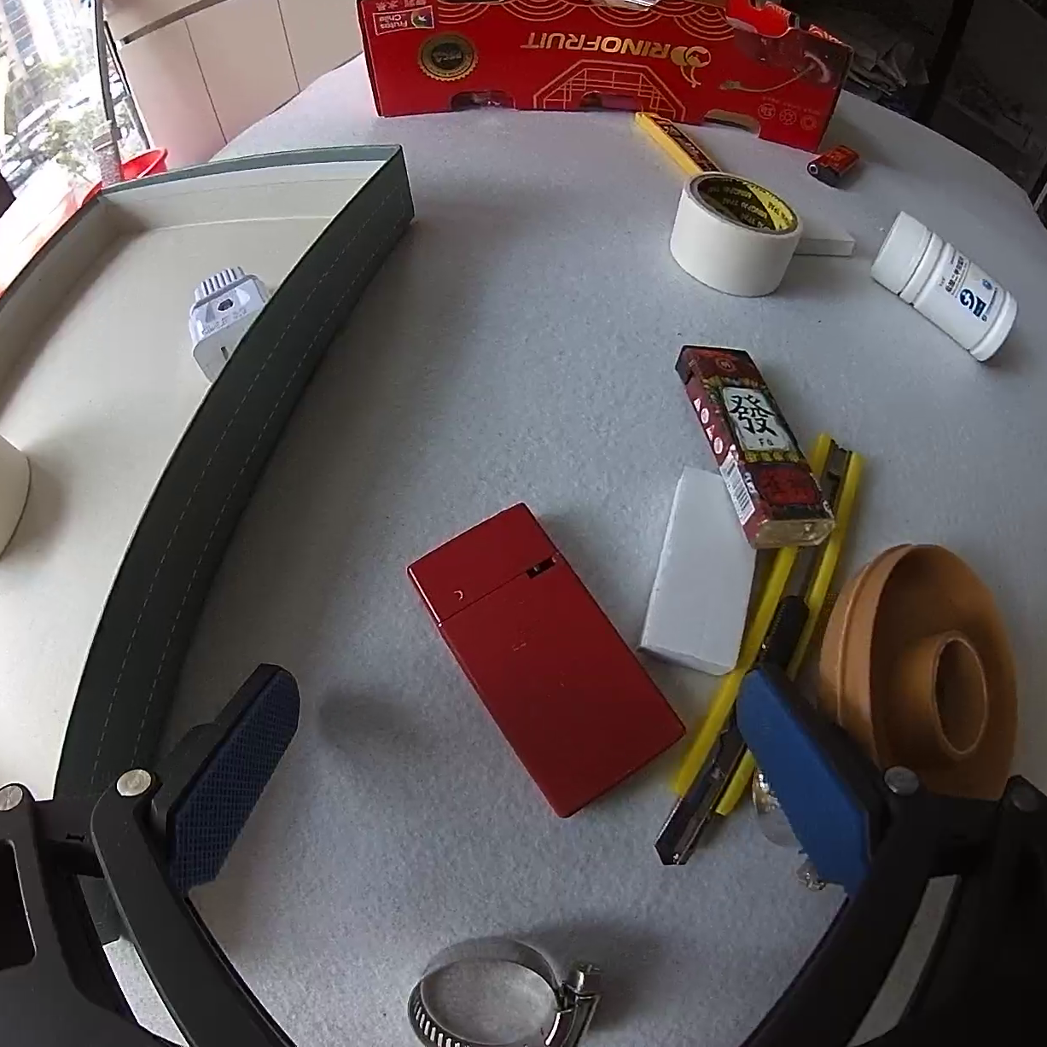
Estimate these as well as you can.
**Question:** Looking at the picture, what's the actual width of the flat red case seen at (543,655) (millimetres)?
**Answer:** ~33 mm

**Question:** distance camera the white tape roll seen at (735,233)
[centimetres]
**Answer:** ~15 cm

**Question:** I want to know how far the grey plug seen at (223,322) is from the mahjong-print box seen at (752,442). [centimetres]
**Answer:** ~16 cm

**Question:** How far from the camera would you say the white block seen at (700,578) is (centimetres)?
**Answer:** ~12 cm

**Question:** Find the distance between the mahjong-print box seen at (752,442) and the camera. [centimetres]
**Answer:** ~12 cm

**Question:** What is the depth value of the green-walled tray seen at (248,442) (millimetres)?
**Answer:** ~131 mm

